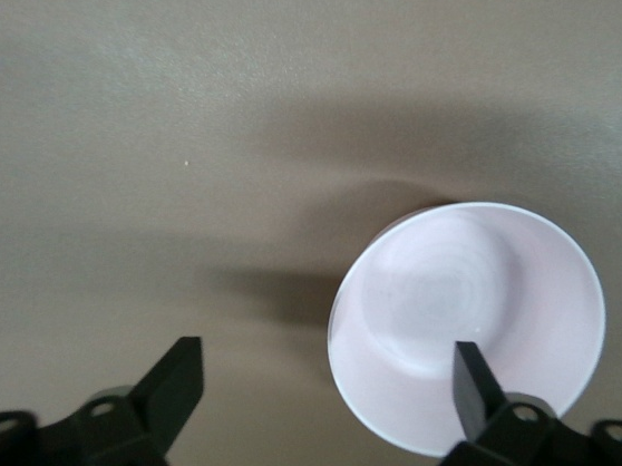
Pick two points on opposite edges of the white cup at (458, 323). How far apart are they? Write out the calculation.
True size ~ 12.0 cm
Endpoints: (331, 367), (596, 277)
Size in the image = sqrt((596 - 331)**2 + (367 - 277)**2) = 280 px
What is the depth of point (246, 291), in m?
0.214
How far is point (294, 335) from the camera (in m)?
0.220
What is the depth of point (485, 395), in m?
0.117
